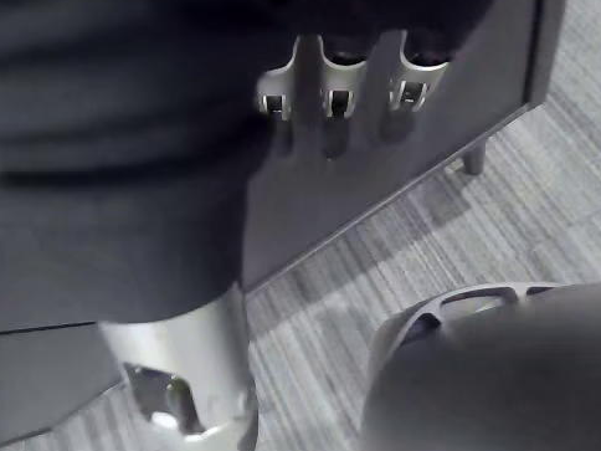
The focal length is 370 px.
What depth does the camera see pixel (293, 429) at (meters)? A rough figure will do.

0.62

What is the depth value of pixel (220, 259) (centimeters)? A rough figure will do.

7

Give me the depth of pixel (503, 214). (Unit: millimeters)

586

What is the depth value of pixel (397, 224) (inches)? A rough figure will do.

25

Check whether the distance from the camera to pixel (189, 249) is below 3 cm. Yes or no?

No

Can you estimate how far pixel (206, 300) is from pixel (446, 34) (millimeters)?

74

